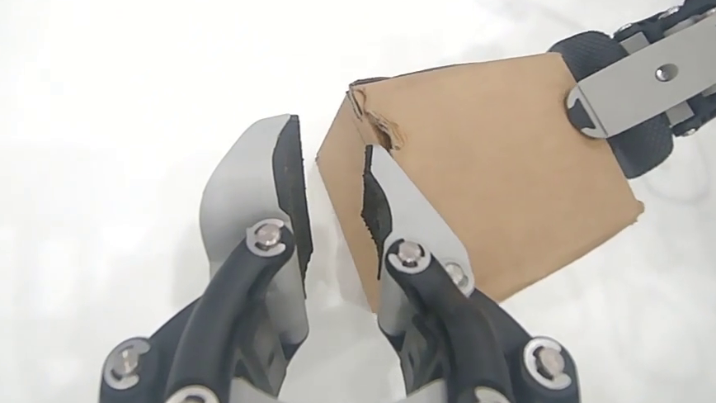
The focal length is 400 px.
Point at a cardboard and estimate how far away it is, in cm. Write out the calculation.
Pixel: (486, 139)
Edges: (435, 69), (518, 290)
Span in pixels = √((518 - 435)² + (290 - 69)²) = 236 px
Physical span ≈ 7.7 cm
Distance from the camera = focal length · physical span / span in pixels = 400 · 7.7 / 236 = 13.1 cm
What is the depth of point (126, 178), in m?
0.182
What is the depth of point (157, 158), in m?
0.188
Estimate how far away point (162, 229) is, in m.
0.179
